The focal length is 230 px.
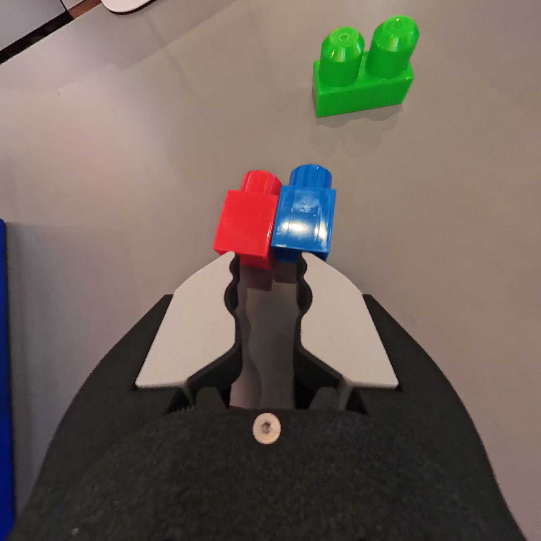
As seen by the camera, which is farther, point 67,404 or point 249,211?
point 67,404

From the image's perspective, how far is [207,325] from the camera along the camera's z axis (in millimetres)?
79

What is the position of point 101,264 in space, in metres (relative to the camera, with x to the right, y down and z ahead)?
(-0.125, -0.005, 0.169)

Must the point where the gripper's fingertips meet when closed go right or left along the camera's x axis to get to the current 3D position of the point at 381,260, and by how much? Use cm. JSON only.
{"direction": "right", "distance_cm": 7.2}

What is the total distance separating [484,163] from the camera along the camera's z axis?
5.96 inches

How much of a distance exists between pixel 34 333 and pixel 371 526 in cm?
22.3

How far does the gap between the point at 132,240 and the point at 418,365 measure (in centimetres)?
18.7

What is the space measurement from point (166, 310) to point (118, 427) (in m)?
0.04

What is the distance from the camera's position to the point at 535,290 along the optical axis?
0.427 feet

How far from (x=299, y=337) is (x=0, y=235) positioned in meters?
0.25

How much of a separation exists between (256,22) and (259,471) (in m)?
0.31

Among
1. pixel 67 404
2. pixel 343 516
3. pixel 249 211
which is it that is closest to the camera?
pixel 343 516

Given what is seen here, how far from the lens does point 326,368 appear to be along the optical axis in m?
0.07

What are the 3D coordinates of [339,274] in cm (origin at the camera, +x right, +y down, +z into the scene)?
(3.2, 0.2, 10.5)

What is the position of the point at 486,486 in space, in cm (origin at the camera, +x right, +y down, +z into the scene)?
(4.2, 4.2, 4.4)

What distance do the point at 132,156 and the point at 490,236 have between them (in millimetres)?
266

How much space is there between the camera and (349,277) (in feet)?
0.48

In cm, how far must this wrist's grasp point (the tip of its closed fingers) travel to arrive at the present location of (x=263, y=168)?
7.3

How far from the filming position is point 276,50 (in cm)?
19.7

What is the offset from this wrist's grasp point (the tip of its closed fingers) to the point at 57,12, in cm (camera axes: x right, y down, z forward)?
(-23.0, -27.0, 10.3)

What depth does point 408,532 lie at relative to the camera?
0.04 meters

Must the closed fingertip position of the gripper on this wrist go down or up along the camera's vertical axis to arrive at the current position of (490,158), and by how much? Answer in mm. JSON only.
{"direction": "up", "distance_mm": 65}

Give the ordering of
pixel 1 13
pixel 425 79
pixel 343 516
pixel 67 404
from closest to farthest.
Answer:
pixel 343 516 → pixel 67 404 → pixel 425 79 → pixel 1 13

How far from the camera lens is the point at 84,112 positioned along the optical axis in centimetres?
20.7

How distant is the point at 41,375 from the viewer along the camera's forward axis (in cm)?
15.4

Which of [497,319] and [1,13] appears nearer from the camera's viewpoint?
[497,319]
